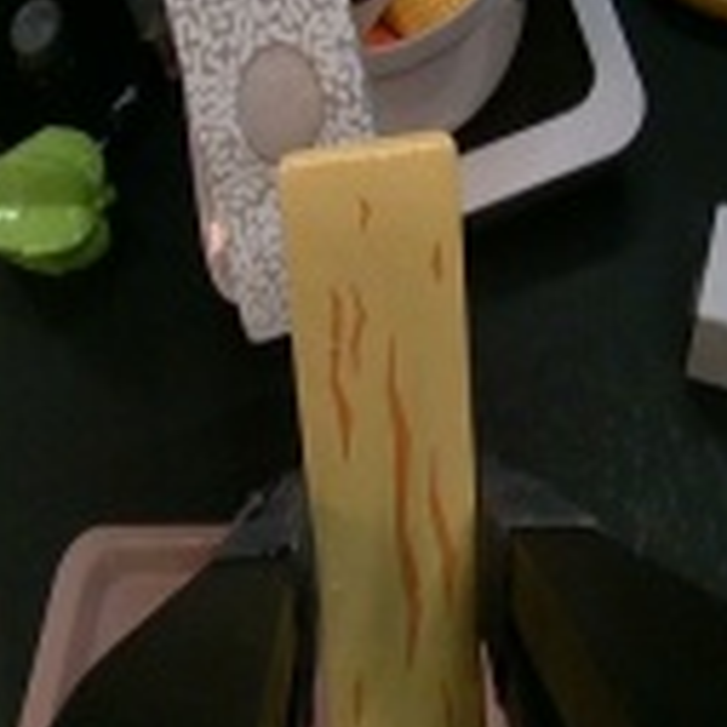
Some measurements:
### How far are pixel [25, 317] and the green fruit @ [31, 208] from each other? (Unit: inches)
About 1.5 inches.

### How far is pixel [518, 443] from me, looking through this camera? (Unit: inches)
11.9 inches from the camera.

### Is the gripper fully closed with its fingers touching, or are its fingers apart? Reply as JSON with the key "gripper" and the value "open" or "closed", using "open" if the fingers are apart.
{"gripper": "open"}

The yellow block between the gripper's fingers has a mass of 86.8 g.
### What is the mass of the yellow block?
86.8 g

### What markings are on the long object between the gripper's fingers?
wavy orange-brown streaks

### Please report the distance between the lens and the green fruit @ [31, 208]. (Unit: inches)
Maybe 13.8 inches.

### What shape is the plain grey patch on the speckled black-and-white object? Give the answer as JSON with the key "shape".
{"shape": "oval"}

